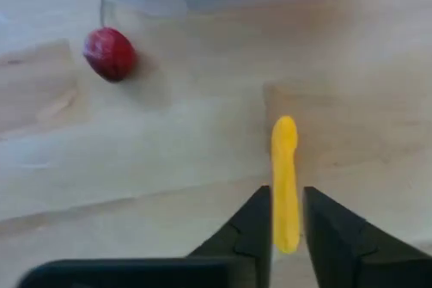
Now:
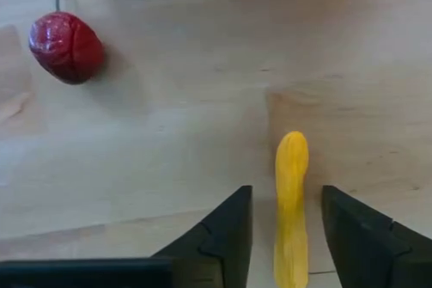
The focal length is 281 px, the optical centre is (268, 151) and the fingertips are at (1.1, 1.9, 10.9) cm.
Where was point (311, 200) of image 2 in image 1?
[300, 172]
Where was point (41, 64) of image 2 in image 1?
[93, 67]
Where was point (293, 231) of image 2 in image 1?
[286, 196]
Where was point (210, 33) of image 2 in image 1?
[221, 42]
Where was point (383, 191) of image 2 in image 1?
[358, 164]
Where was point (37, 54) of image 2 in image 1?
[89, 60]
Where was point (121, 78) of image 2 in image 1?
[149, 78]
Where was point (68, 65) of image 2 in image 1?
[112, 68]
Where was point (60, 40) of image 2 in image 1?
[107, 49]
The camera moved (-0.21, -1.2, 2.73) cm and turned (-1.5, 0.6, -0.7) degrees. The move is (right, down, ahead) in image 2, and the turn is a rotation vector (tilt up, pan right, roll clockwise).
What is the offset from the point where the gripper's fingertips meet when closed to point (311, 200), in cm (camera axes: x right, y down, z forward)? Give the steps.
Same point in image 1: (300, 172)
Lens distortion: small
Without the rotation = (300, 172) rotated by (1.5, -0.6, 0.7) degrees = (297, 165)
Shift in y = 165 - 200 = -35 px
Pixels from centre = 165 - 151 = 14 px
Depth = (focal length * move down - pixels from centre * move ahead) / shift = (281 * (-1.2) - 14 * 2.73) / (-35) = (-337.2 - 38.22) / (-35) = -375.42 / (-35) = 10.7 cm
Right of the camera = (x - centre x) * depth / focal length = (311 - 268) * 10.7 / 281 = 1.6 cm
Down from the camera = (y - centre y) * depth / focal length = (200 - 151) * 10.7 / 281 = 1.9 cm
Offset = (right, down, depth) - fingertips = (1.6, 1.9, 10.7) - (1.1, 1.9, 10.9) = (0.5, 0.0, -0.2) cm
Between the fingers? yes
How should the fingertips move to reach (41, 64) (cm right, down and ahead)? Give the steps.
Same point in image 1: (93, 67)
Lens distortion: small
Without the rotation = (93, 67) rotated by (1.5, -0.6, 0.7) degrees = (89, 56)
Shift in x = 89 - 41 = 48 px
Pixels from centre = 89 - 268 = -179 px
Depth = (focal length * move right - pixels from centre * move ahead) / shift = (281 * (-0.21) - (-179) * 2.73) / 48 = (-59.01 - (-488.67)) / 48 = 429.66 / 48 = 9.0 cm
Right of the camera = (x - centre x) * depth / focal length = (41 - 268) * 9.0 / 281 = -7.3 cm
Down from the camera = (y - centre y) * depth / focal length = (64 - 151) * 9.0 / 281 = -2.8 cm
Offset = (right, down, depth) - fingertips = (-7.3, -2.8, 9.0) - (1.1, 1.9, 10.9) = (-8.4, -4.7, -1.9) cm
Between the fingers? no
